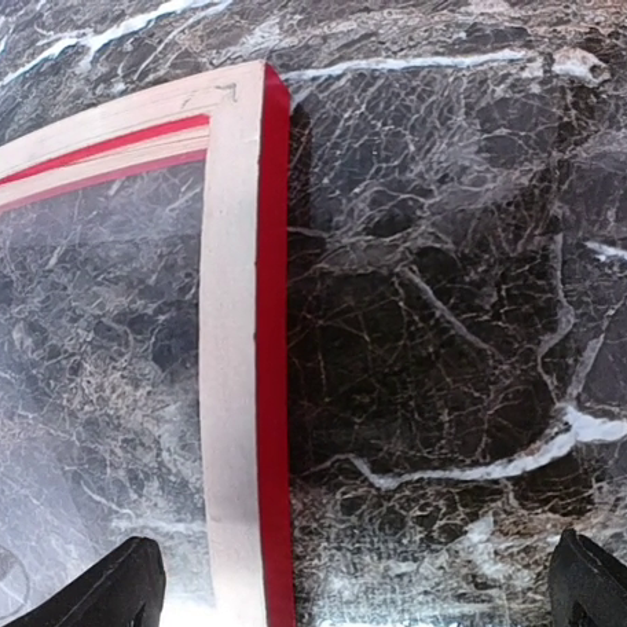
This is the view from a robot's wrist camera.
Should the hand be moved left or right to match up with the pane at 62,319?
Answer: Confirmed: left.
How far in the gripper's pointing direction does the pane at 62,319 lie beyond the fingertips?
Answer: Still 0.075 m.
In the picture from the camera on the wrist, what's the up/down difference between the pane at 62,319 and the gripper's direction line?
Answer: 0.026 m up relative to the gripper axis.
